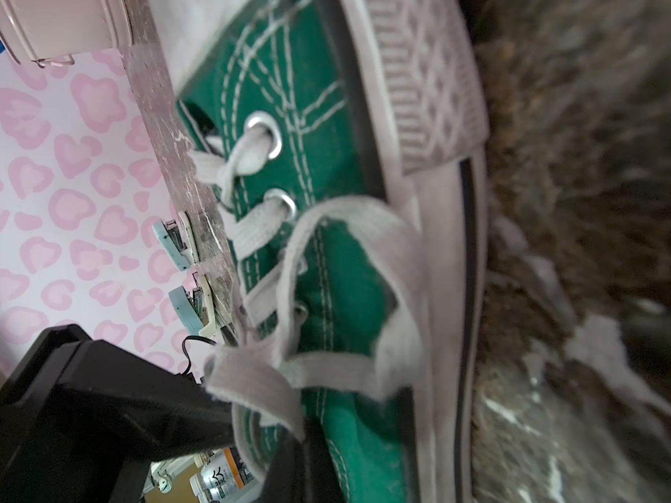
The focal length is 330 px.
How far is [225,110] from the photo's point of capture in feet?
0.234

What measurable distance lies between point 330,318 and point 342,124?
0.048m

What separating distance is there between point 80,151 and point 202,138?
62.3 cm

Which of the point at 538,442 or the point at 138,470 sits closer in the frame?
the point at 538,442

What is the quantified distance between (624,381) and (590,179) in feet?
0.119

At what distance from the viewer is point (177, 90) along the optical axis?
0.306 ft

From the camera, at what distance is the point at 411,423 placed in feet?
0.286

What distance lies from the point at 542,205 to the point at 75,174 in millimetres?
705

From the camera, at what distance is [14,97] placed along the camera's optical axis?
471 millimetres

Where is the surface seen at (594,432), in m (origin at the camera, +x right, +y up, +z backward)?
(0.054, -0.036, -0.076)

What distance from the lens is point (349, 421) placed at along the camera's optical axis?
102mm

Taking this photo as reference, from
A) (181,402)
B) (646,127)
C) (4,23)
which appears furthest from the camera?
(4,23)

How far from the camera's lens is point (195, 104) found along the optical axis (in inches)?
3.50

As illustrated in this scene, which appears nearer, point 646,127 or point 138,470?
point 646,127

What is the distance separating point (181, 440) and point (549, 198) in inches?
6.08

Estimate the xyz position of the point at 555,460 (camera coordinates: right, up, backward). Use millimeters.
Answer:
(53, -48, -87)

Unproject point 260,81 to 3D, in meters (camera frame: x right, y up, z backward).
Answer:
(-0.015, 0.032, -0.064)

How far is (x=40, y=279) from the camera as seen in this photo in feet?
1.802

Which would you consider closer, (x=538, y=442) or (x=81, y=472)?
(x=538, y=442)

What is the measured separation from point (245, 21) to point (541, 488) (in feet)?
0.414

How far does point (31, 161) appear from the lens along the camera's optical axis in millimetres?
502

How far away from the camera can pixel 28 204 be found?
0.512m

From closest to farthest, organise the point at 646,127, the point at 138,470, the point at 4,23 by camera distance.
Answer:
the point at 646,127 → the point at 138,470 → the point at 4,23
